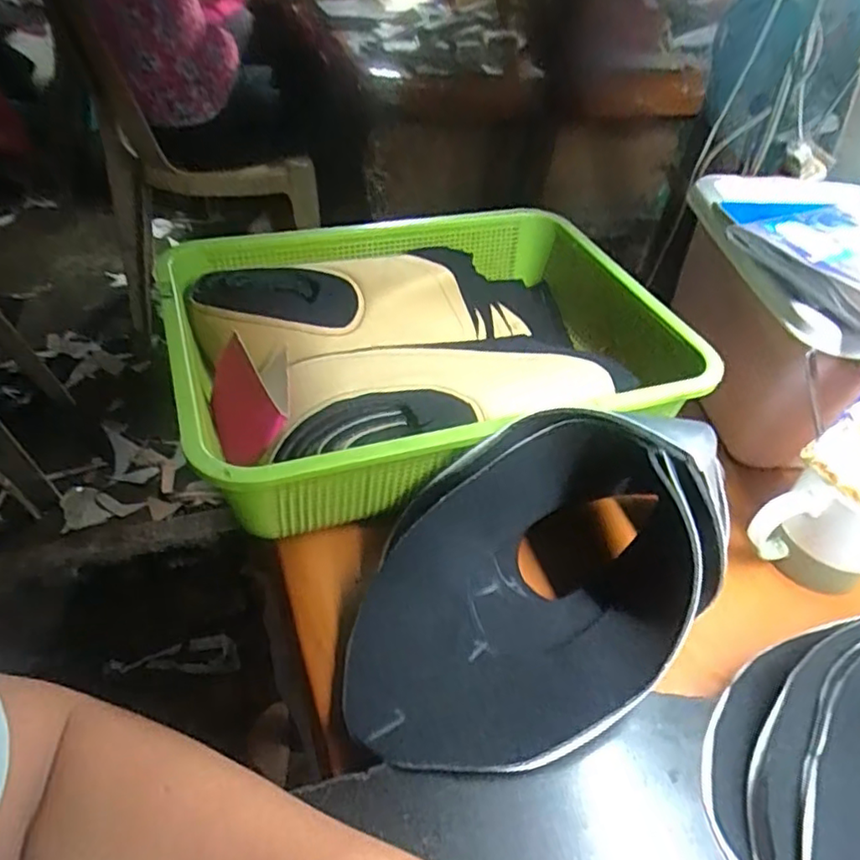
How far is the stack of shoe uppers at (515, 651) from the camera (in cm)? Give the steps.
Opposite edges: (364, 590), (720, 590)
True size: about 21.0 cm
Size in the image = 720 - 364 = 356 px
Focal length: about 630 px
Depth = focal length * true size / size in the image = 630 * 21.0 / 356 = 37.2 cm
